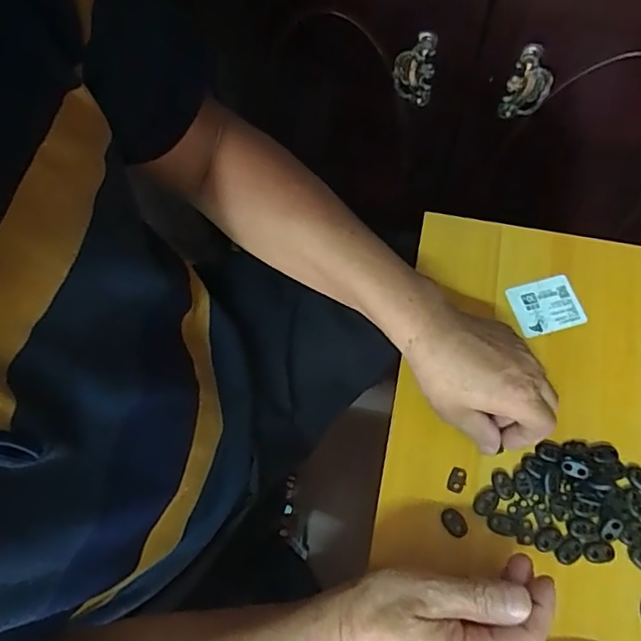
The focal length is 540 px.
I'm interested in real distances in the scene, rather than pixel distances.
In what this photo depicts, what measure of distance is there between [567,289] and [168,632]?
0.421 meters

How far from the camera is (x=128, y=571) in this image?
361 mm

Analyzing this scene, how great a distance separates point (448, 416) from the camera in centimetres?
40.5

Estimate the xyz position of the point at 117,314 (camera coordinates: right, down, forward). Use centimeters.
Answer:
(-11.2, -0.3, 29.7)

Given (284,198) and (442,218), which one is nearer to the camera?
(284,198)

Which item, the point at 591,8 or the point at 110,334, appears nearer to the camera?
the point at 110,334

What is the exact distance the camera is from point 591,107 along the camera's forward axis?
1.938 feet

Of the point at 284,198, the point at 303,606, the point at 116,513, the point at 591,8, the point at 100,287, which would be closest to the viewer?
the point at 100,287

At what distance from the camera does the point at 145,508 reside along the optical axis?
0.350 m

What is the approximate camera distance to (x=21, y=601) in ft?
0.902

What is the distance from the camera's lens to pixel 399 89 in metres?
0.589

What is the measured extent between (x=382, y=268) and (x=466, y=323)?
0.242 feet

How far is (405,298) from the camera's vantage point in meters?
0.388

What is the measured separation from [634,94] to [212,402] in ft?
1.679

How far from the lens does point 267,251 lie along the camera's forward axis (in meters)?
0.433

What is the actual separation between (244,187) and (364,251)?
0.102 metres

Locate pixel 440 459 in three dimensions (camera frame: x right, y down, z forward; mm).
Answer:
(96, 111, 435)

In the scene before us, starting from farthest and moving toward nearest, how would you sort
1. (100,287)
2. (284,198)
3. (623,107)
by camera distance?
(623,107), (284,198), (100,287)

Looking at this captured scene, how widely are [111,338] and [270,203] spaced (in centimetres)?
16.6

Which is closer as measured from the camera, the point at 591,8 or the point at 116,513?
the point at 116,513

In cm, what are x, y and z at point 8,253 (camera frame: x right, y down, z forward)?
(-13.0, -2.8, 22.6)

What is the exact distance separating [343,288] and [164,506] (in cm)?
19.9

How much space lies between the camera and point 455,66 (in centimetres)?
60.6
